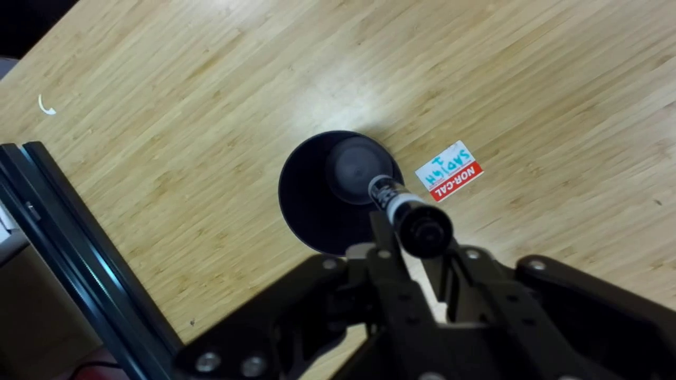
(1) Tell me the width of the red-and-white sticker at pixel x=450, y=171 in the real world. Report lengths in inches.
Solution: 2.0 inches
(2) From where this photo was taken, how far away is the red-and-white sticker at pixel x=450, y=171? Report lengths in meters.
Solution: 0.365 meters
